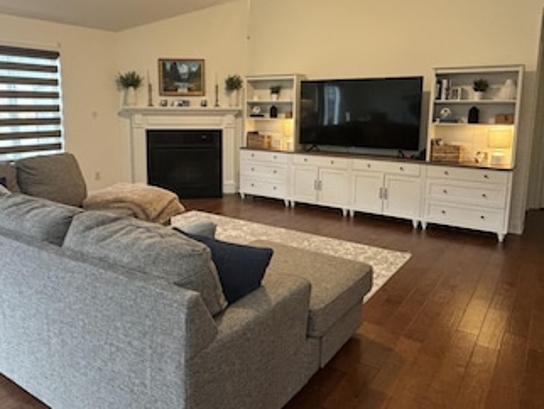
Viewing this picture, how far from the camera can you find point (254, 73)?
6469mm

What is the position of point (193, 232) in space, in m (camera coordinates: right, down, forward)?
(-0.38, 0.12, 2.04)

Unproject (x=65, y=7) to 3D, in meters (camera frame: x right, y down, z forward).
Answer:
(-2.55, -2.43, 4.90)

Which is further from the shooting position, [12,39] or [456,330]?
[12,39]

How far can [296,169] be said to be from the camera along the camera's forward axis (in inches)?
231

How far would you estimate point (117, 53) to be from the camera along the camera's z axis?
618 cm

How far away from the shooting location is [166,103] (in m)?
6.30

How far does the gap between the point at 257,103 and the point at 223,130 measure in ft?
2.14

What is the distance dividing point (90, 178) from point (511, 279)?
5.28 metres

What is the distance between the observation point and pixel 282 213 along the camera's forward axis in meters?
5.63

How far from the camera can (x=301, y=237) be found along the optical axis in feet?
15.1

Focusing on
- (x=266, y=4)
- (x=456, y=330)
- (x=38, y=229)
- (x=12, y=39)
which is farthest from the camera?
(x=266, y=4)

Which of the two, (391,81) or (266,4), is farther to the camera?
(266,4)

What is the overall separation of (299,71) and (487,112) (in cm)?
243

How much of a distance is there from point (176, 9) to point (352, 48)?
253cm

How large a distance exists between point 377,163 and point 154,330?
425 cm

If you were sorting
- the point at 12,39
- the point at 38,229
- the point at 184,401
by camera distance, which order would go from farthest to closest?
the point at 12,39 > the point at 38,229 > the point at 184,401

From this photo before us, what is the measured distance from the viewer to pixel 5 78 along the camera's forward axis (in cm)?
497

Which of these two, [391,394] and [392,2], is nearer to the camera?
[391,394]

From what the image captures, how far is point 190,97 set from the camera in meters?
6.33

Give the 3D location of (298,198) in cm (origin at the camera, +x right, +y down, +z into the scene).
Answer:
(32, -12, 595)

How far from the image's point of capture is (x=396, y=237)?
4799 mm

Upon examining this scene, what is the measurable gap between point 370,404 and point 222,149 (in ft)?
15.9
